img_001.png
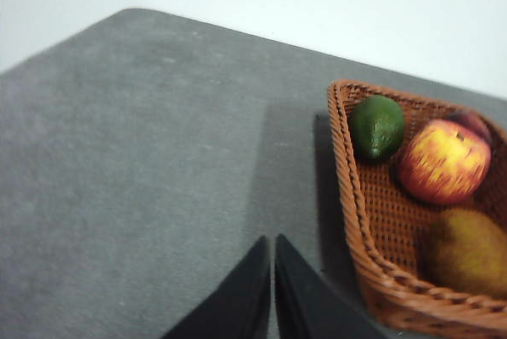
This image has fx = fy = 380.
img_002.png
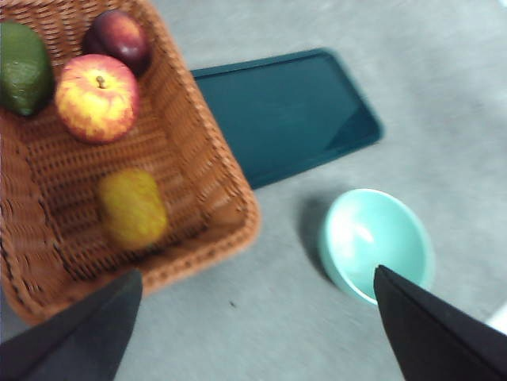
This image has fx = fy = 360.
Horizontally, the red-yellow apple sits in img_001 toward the right.
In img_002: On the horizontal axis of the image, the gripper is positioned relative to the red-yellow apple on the right.
